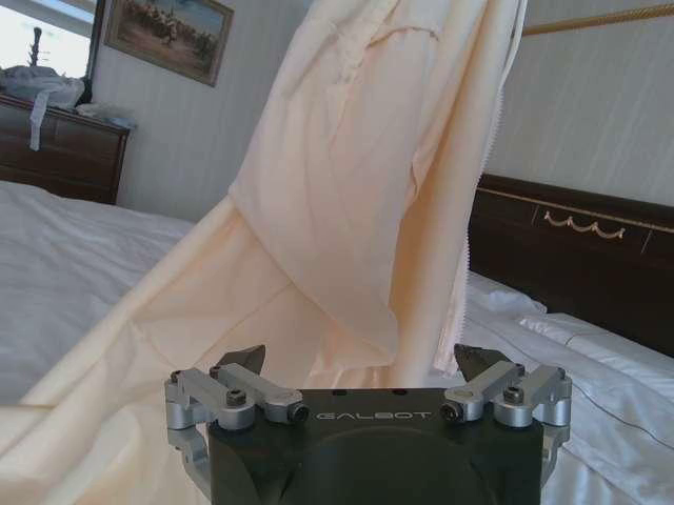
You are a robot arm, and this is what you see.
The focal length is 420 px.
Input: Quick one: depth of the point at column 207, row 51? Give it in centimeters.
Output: 328
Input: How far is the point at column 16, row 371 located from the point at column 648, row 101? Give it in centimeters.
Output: 220
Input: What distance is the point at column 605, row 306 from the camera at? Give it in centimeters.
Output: 169
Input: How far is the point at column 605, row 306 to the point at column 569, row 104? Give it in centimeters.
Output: 97
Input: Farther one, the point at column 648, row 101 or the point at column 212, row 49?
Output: point at column 212, row 49
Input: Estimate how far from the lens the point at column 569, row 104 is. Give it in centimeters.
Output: 197
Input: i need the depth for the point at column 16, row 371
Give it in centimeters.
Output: 51
